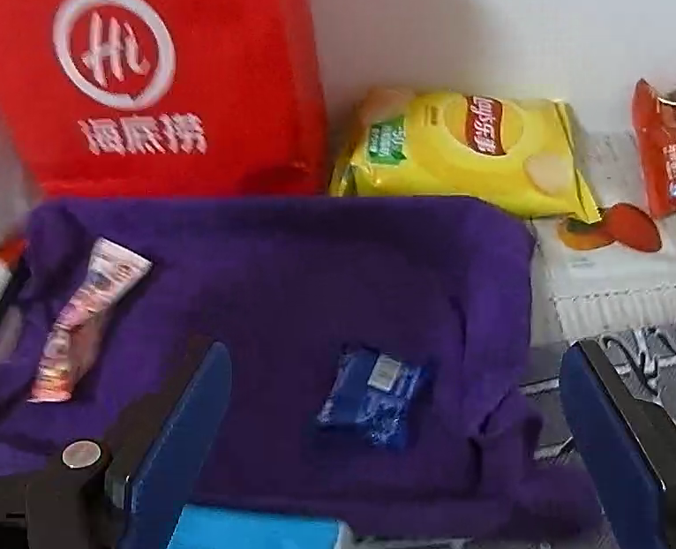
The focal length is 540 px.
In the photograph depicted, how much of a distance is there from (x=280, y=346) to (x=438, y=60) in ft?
0.820

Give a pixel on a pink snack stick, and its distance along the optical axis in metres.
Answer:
(81, 319), 0.325 metres

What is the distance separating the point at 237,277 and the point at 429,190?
5.55 inches

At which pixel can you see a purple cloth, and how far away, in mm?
[296,300], 343 mm

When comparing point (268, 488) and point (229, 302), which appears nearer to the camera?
point (268, 488)

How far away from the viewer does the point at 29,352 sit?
32.3cm

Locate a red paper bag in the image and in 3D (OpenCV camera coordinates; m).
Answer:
(146,27), at (-0.113, -0.136, 0.274)

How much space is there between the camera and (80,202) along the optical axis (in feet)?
1.254

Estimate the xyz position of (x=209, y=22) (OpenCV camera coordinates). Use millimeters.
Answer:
(-73, -135, 269)

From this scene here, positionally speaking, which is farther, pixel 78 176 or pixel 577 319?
pixel 78 176

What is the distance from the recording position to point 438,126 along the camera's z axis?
0.377m

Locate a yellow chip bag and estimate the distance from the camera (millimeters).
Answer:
(473, 152), 366 millimeters

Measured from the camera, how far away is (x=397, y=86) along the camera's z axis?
0.419m

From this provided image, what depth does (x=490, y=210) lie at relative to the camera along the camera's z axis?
337 mm

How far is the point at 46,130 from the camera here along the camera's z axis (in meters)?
0.341

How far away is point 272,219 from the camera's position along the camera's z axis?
0.365 m

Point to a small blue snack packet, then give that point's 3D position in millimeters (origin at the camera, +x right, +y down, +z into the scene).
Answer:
(375, 394), at (19, 63, 280)

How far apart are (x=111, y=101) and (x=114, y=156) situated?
4.6 cm

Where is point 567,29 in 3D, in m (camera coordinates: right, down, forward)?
(0.178, -0.189, 0.367)

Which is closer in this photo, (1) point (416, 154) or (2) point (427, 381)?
(2) point (427, 381)

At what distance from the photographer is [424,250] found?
0.345 meters

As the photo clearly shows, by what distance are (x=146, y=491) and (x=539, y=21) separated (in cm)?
41.2
